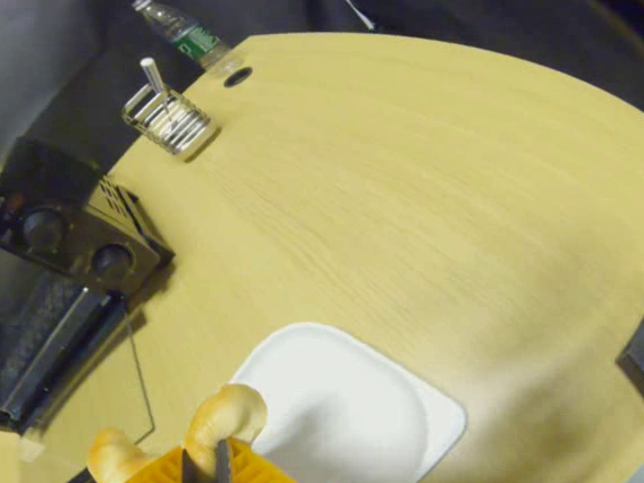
Input: Tell me the distance between the camera and the spot at (41, 192). No need to be exact.
Output: 8 inches.
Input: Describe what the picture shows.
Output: An orange-fingered gripper holds golden-brown bread near a white plate on a light wooden table, with a black appliance with knobs, a metal wire rack and a plastic bottle along the table's left edge.
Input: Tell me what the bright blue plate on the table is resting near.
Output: The plate is white, not blue, and it is near the bread held in the gripper.
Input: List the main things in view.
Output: Table, white plate, bread, bottle, metal rack, black appliance with knobs
